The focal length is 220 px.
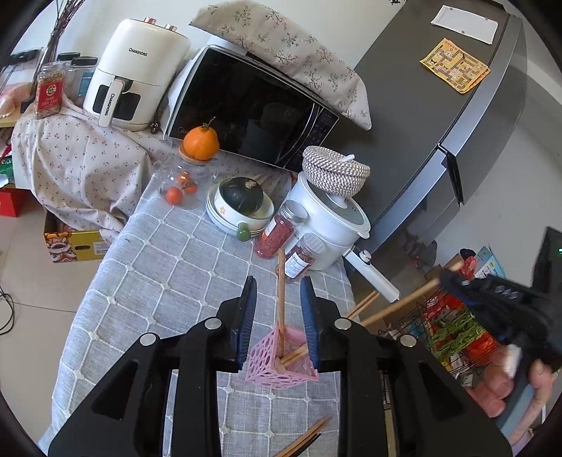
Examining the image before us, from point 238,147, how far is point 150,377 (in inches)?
23.12

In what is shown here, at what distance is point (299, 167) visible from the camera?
2.271 feet

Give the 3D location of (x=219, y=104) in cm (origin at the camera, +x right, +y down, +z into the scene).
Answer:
(-14.7, -30.0, 44.2)

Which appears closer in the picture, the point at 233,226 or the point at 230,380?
the point at 230,380

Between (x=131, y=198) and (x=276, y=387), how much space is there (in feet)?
1.843

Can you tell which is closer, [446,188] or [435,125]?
[435,125]

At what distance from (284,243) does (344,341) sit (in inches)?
16.95

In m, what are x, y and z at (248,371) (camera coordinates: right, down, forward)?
(-0.051, 0.223, 0.286)

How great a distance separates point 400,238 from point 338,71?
1.999 feet

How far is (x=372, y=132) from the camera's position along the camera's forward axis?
27.53 inches

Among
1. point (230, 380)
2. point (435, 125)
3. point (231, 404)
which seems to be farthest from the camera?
point (435, 125)

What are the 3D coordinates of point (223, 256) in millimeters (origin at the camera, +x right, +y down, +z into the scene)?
(-123, 58, 453)

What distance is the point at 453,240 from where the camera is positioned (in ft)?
6.898

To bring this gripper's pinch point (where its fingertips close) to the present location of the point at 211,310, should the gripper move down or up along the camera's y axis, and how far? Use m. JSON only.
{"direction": "down", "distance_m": 0.107}

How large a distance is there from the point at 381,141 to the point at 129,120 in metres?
0.797

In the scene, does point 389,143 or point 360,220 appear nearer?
point 360,220

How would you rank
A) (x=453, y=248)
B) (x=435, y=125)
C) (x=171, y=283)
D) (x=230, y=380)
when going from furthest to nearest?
(x=453, y=248), (x=435, y=125), (x=171, y=283), (x=230, y=380)

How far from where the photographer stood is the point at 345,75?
474 millimetres

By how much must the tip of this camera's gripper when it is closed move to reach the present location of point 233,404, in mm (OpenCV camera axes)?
(-71, 225, 108)

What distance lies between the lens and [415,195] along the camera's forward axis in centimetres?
57.8

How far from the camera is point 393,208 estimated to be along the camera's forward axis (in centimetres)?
63.6

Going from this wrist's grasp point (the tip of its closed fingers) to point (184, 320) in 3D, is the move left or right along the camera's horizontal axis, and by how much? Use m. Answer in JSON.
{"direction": "left", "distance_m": 0.156}

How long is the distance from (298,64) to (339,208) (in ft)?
1.244

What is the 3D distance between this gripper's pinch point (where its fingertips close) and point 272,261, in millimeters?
398

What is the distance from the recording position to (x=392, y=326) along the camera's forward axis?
2.199 feet

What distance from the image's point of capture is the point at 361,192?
2.408 feet

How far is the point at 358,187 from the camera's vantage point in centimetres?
49.3
